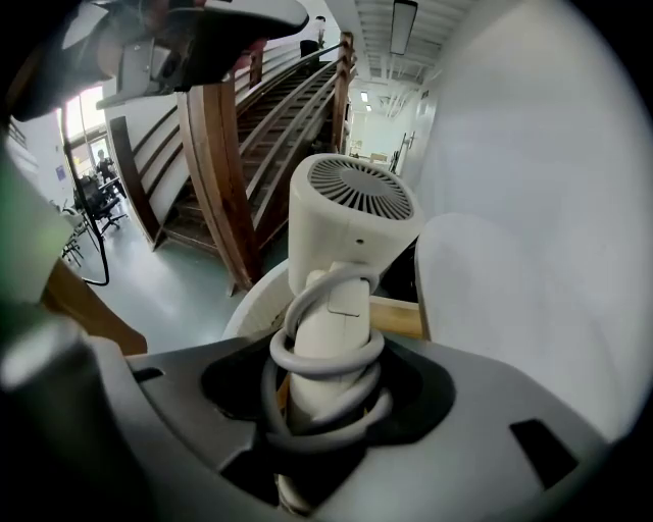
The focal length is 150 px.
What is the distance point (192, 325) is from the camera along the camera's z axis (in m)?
0.78

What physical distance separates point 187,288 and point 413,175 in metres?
3.04

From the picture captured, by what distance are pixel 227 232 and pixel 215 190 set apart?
20.5cm

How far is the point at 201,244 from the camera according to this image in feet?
3.38

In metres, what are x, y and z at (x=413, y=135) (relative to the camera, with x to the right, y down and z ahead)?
(1.513, -2.174, 2.083)

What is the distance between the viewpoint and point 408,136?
7.514ft

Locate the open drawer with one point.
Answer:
(401, 317)

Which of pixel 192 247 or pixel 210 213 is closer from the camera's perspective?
pixel 210 213

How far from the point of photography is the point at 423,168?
165.2cm

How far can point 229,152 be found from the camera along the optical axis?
18.10 inches

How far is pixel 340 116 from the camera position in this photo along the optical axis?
1.66 m

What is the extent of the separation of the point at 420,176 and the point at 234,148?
2.16 metres

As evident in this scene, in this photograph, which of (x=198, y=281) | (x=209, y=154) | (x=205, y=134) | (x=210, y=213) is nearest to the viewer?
(x=205, y=134)

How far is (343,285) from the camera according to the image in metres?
0.09

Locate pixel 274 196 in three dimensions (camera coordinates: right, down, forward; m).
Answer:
(-0.421, -0.495, 1.147)

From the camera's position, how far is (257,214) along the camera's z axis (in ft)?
3.46

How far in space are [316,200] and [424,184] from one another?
2.11m

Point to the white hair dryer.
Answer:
[353,213]

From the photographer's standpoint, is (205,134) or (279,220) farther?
(279,220)
